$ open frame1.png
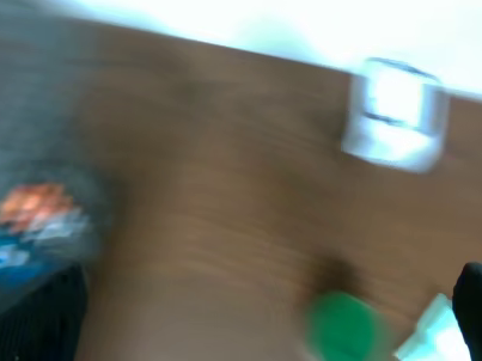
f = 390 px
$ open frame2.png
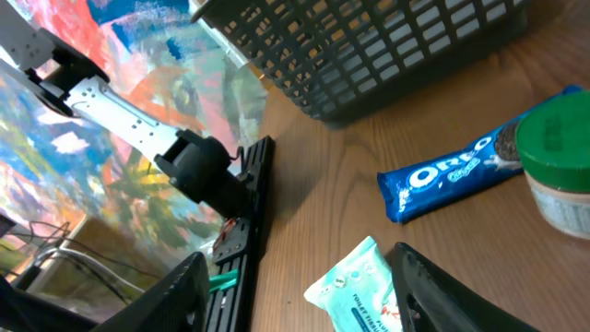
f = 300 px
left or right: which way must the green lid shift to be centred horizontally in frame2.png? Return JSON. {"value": "left"}
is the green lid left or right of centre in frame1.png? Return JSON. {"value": "right"}
